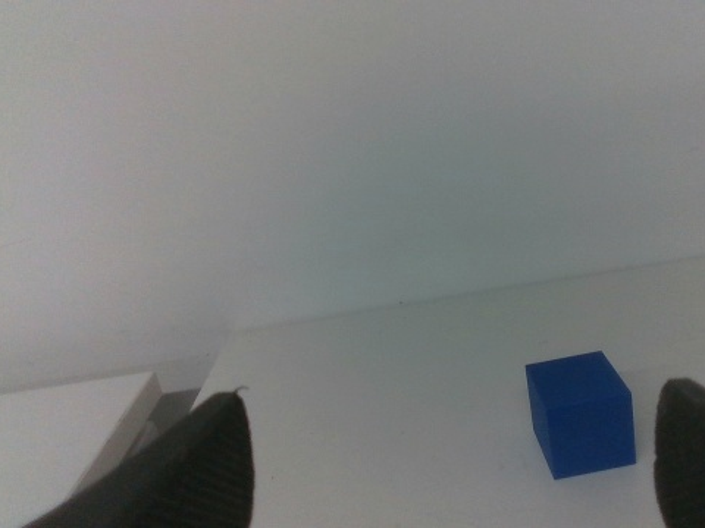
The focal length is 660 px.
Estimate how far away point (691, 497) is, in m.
0.104
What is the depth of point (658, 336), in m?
0.525
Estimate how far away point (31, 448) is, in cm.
51.1
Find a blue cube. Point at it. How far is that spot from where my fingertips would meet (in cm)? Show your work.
Where the fingertips would meet: at (453, 437), depth ≈ 11.9 cm
Blue cube: at (580, 395), depth ≈ 37.9 cm
Ahead = object depth − fingertip depth = 37.9 − 11.9 = 26.0 cm
Right of the fingertips ≈ 8.1 cm
Down from the fingertips ≈ 4.4 cm
Total distance = √(ahead² + right² + down²) = √(26.0² + 8.1² + 4.4²) = 27.6 cm
